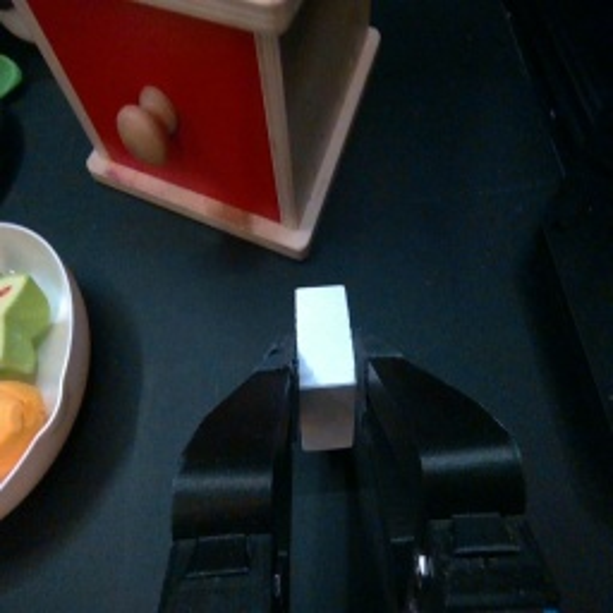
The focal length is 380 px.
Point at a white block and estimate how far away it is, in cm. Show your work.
Location: (326, 362)
Edge pixels: (300, 369), (352, 366)
Size in pixels = √((352 - 300)² + (369 - 366)²) = 52 px
Physical size ≈ 1.7 cm
Distance from the camera = focal length × physical size / size in pixels = 380 × 1.7 / 52 = 12.4 cm
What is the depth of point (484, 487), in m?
0.072
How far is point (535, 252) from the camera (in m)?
0.201
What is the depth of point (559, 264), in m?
0.180
